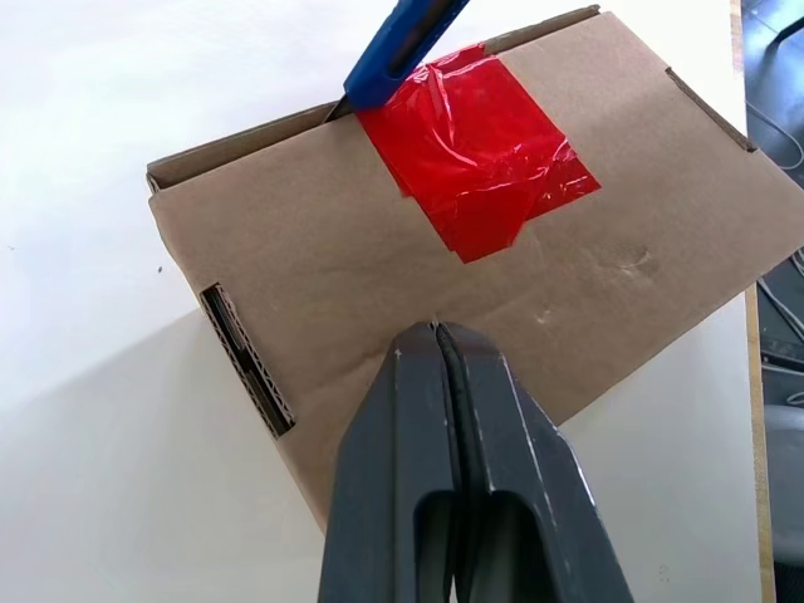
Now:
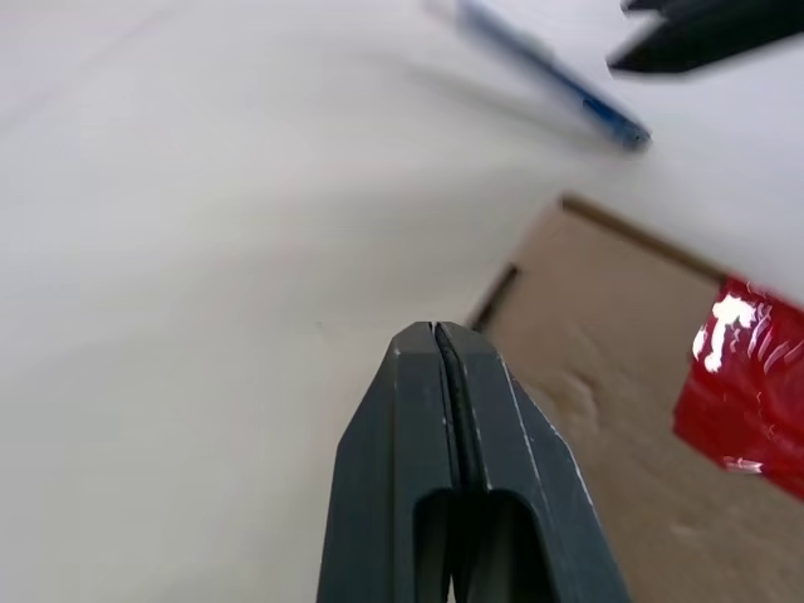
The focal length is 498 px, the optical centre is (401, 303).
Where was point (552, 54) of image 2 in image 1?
out of view
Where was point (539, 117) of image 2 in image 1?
out of view
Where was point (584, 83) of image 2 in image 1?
out of view
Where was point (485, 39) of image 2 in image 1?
out of view
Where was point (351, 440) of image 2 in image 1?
on the gripper
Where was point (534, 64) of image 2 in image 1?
out of view
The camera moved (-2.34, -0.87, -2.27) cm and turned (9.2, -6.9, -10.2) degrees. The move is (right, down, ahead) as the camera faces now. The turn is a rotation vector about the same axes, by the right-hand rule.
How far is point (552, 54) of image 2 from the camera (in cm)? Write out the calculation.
Same point in image 1: out of view, so can't triangulate
Depth by eye ~ 28.5 cm
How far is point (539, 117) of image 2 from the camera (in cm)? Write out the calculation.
Same point in image 1: out of view, so can't triangulate
Depth by eye ~ 25.6 cm
